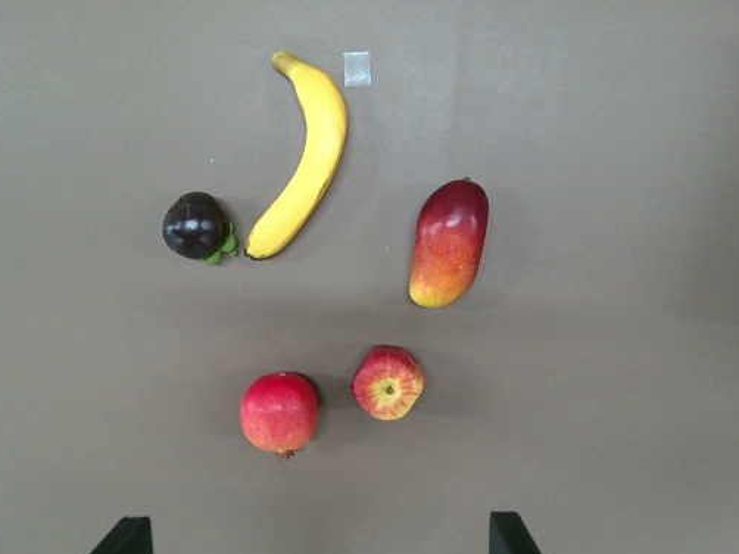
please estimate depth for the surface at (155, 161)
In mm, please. 562mm
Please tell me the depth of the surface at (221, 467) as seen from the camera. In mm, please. 614mm
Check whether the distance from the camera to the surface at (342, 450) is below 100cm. yes
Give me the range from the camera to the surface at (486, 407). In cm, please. 59.1cm
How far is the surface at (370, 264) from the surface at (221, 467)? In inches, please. 11.0in
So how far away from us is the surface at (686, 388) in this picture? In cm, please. 57.9cm
